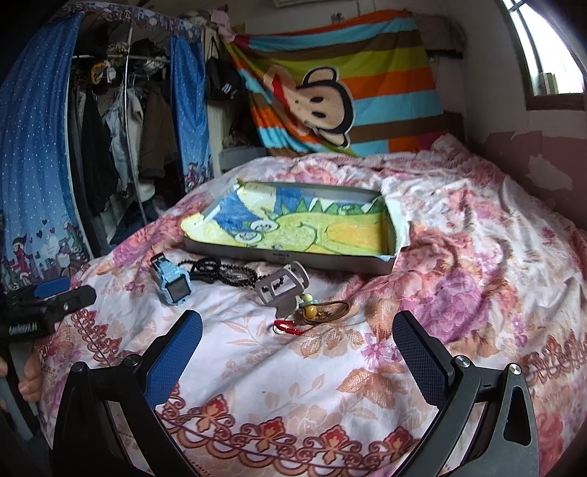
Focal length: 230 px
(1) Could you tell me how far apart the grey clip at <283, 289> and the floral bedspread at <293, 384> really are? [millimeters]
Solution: 141 mm
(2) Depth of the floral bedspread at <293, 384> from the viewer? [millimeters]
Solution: 152 mm
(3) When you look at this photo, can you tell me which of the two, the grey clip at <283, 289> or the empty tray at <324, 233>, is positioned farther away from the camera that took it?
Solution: the empty tray
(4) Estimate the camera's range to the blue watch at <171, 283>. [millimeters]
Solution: 250 mm
